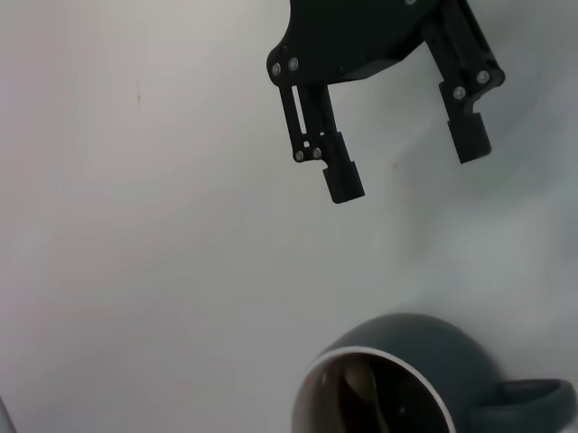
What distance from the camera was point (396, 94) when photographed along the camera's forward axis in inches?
12.79

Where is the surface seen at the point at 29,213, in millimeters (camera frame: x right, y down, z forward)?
(-228, -5, 499)

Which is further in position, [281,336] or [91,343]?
[91,343]

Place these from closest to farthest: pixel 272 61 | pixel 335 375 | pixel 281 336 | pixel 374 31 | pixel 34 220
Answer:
pixel 374 31, pixel 272 61, pixel 335 375, pixel 281 336, pixel 34 220

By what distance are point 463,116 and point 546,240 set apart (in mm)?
108

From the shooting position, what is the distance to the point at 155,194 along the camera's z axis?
0.42m

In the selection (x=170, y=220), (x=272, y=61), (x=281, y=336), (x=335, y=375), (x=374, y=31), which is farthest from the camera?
(x=170, y=220)

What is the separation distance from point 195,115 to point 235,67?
0.05m

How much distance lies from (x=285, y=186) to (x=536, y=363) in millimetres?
177

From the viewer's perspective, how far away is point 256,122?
0.38 meters

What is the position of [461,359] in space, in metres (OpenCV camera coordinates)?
(0.085, 0.067, 0.264)

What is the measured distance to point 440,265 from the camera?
30.9 centimetres

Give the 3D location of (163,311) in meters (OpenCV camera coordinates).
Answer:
(-0.089, 0.070, 0.414)

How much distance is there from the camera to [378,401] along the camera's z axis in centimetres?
31.7

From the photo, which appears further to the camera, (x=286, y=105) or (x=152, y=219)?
(x=152, y=219)

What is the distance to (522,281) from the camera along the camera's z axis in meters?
0.29

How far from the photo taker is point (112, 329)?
44.1cm

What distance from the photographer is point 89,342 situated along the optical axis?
1.490 feet

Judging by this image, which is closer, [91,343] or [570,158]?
[570,158]

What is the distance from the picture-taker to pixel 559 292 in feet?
0.92

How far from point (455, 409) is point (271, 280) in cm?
16.5

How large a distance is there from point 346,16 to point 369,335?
14.6 cm

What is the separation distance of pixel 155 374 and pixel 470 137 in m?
0.30
